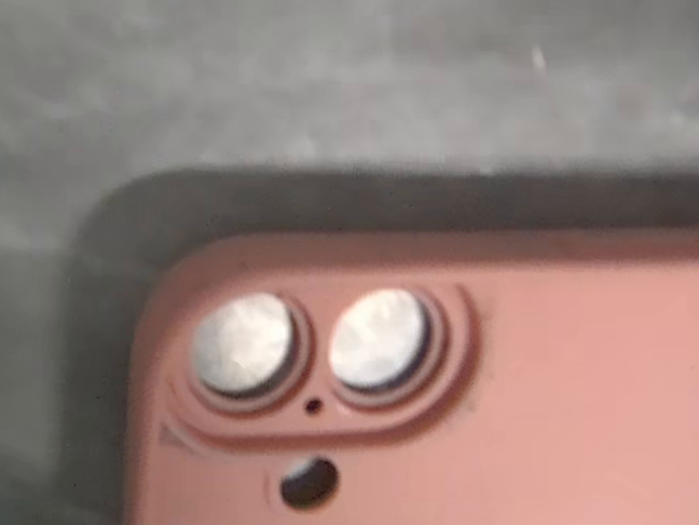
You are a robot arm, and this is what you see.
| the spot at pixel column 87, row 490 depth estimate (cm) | 8.8 |
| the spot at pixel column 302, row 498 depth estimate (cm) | 10.1 |
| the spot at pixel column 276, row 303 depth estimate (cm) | 8.9 |
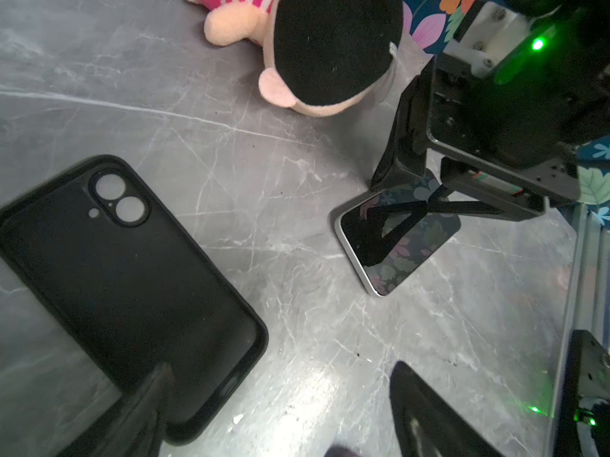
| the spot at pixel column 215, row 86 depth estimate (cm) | 20.7 |
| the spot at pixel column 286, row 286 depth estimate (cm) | 18.3 |
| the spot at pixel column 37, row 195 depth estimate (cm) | 13.1 |
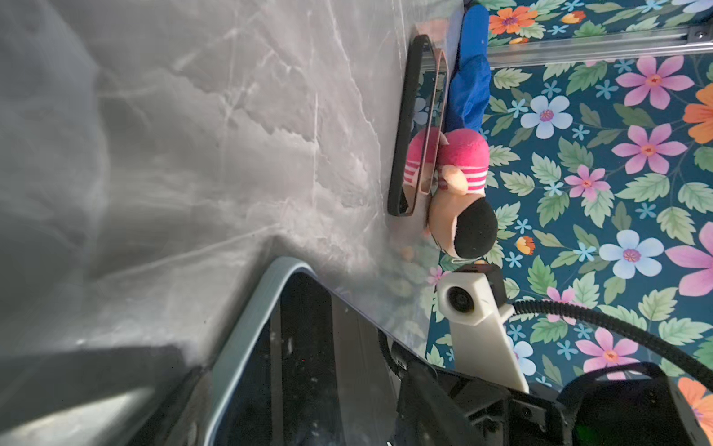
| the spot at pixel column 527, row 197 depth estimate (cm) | 73.0 |
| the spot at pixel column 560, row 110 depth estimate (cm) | 70.2 |
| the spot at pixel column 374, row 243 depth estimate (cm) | 25.8 |
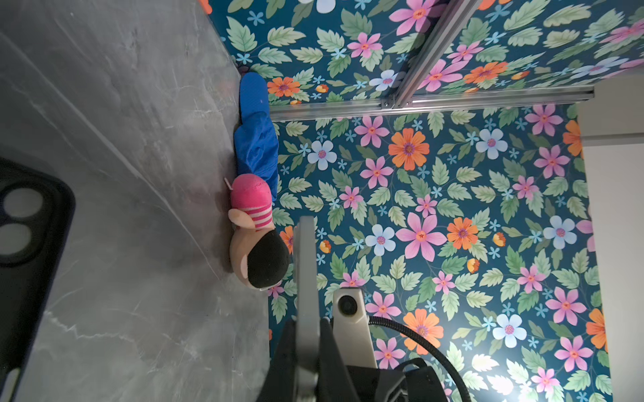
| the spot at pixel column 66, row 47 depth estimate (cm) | 14.1 |
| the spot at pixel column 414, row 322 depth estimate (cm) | 64.7 |
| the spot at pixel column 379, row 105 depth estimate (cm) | 65.3 |
